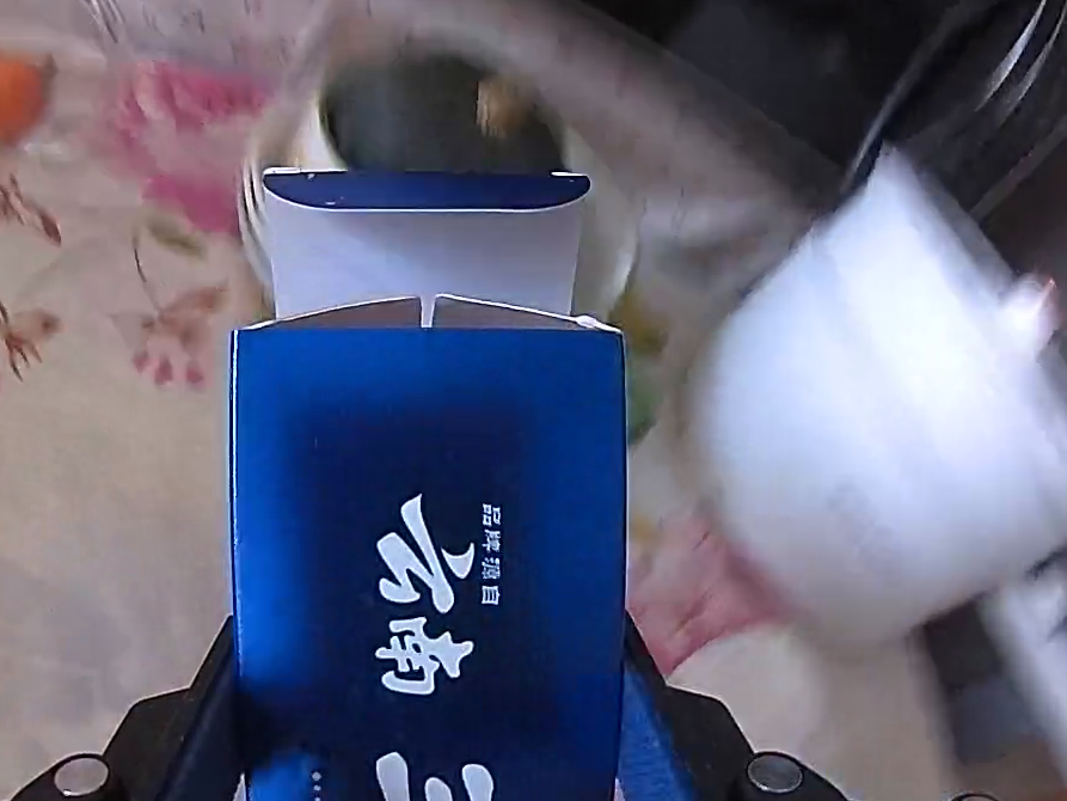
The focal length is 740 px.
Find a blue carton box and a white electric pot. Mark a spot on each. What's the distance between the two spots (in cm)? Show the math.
Blue carton box: at (427, 483), depth ≈ 9.9 cm
White electric pot: at (891, 434), depth ≈ 27.8 cm
Difference across the image ≈ 20.4 cm
Depth difference = 27.8 − 9.9 = 17.9 cm
Straight-line distance = √(difference across the image² + depth difference²) = √(20.4² + 17.9²) = 27.1 cm
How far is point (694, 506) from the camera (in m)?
0.360
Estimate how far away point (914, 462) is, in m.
0.272
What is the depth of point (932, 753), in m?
0.361
